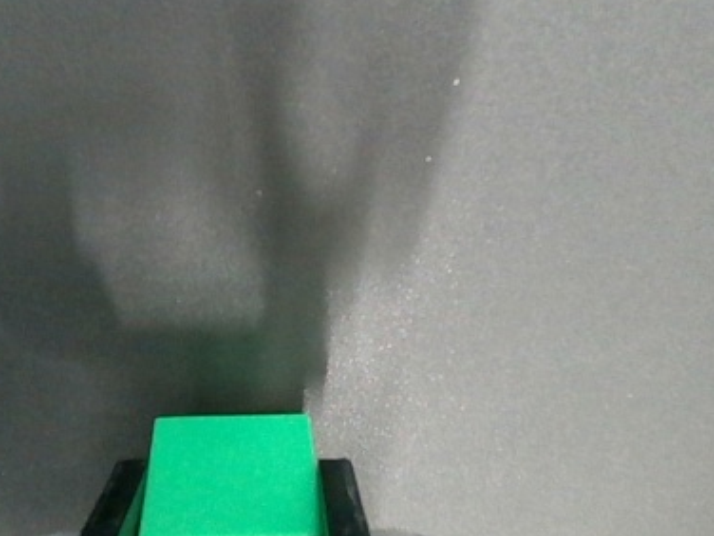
1. Any idea how far the green cube at (226, 533) is from pixel (276, 151)? Round it.
~7 cm
2. What's the depth of the green cube at (226, 533) in this frame? Round it.
~13 cm
3. From where this photo was taken, how far away is pixel (19, 227)? Round it.
~14 cm
4. So how far away from us is pixel (276, 151) in this picture? Round it.
~14 cm
5. Camera-to-pixel (21, 4) range? Round it.
~12 cm
6. 10 cm — is pixel (688, 179) closer than that to the camera? Yes or no?
No
